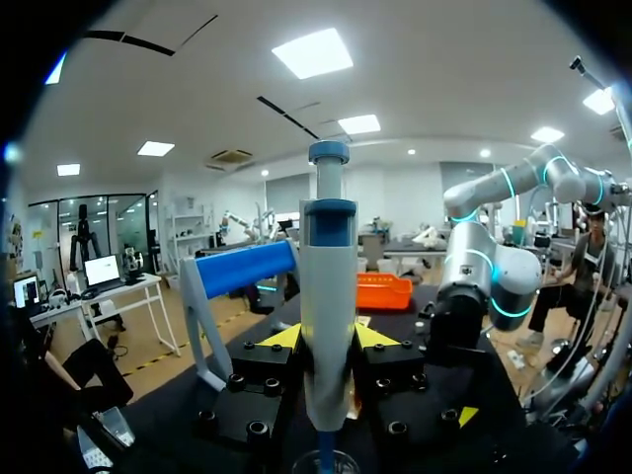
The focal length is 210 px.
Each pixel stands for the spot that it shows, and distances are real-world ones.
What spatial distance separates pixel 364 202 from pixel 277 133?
3.006 m

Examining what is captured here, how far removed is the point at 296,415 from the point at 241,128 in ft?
11.370

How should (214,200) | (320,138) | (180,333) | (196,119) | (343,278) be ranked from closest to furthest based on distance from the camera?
(343,278) < (180,333) < (196,119) < (320,138) < (214,200)

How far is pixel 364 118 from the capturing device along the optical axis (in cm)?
271.2

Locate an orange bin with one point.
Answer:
[384, 290]

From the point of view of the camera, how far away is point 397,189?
5.085 m

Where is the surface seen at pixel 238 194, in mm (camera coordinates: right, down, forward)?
(-2535, -1535, 5566)

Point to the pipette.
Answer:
(328,327)

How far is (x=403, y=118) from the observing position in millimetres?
2681

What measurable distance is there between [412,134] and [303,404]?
166.26 inches

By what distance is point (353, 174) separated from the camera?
5375mm

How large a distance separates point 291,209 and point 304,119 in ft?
11.914

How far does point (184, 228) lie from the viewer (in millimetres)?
3990

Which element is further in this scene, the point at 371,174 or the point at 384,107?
the point at 371,174

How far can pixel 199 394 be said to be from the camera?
28.3cm

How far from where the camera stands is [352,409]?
0.264 metres

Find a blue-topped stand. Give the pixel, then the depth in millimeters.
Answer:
(242, 270), 364 millimeters

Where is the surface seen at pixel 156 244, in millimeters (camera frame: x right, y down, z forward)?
(-4584, -74, 4308)

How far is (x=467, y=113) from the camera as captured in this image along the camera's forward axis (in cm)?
212.3
